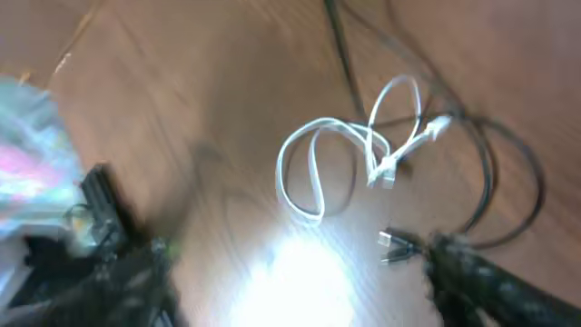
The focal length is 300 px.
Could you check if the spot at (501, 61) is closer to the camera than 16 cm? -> no
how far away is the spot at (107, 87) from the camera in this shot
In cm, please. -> Somewhere near 60.5 cm.
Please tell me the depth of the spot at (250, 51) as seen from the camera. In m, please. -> Roughly 0.449 m.
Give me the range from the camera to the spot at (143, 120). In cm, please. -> The camera is 53.2 cm from the spot at (143, 120).
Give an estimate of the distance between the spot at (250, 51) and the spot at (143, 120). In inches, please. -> Around 9.4 in, point to point.
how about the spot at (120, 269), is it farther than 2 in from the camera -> yes
